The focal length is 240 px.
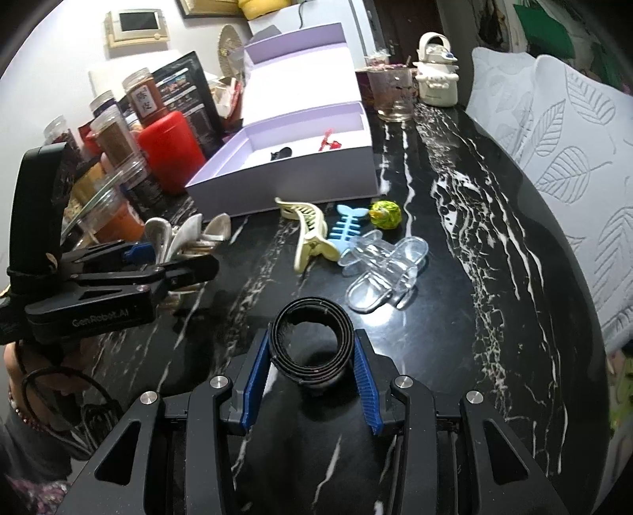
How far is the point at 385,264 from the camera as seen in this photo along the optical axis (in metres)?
0.157

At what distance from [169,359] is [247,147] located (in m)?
0.377

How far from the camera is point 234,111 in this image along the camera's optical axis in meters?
0.410

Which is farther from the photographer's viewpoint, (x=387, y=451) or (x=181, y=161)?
(x=181, y=161)

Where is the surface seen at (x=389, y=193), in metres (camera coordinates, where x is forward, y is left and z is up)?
(0.238, -0.082, 0.081)

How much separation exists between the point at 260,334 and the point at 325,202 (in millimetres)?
181

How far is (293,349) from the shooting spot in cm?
15.6

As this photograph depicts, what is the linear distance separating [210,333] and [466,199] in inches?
10.75

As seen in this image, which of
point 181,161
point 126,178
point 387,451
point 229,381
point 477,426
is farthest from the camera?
point 181,161

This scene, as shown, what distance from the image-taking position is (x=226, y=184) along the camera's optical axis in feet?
0.818

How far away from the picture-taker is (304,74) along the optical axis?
0.366 m

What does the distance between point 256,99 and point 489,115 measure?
68.7 centimetres

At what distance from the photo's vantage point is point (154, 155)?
0.330 metres

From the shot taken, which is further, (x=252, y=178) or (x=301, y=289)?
(x=252, y=178)

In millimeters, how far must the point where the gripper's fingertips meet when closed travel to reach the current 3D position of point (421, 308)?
76

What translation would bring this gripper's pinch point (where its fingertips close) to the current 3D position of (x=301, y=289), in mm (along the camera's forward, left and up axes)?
(58, 9, 22)

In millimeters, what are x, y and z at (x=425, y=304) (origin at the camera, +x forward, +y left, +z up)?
(152, -77, -23)

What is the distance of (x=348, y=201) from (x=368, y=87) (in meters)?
0.366

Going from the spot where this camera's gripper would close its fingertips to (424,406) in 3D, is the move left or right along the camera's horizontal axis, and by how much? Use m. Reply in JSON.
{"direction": "right", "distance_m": 0.034}

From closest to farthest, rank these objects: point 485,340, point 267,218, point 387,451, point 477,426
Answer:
point 477,426 → point 387,451 → point 485,340 → point 267,218

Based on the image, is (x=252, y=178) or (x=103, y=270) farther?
(x=252, y=178)

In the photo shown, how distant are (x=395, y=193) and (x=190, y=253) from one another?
0.204 m

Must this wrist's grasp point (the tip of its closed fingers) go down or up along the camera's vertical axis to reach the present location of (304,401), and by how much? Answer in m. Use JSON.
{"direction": "down", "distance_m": 0.042}

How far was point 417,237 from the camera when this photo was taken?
0.179 metres

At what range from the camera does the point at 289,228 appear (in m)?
0.241

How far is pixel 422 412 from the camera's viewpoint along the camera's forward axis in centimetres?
5.9

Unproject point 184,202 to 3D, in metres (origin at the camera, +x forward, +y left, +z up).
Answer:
(0.373, 0.223, 0.119)
